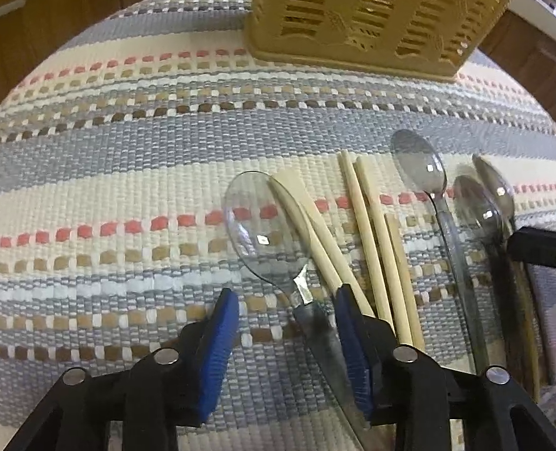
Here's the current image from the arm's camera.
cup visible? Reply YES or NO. NO.
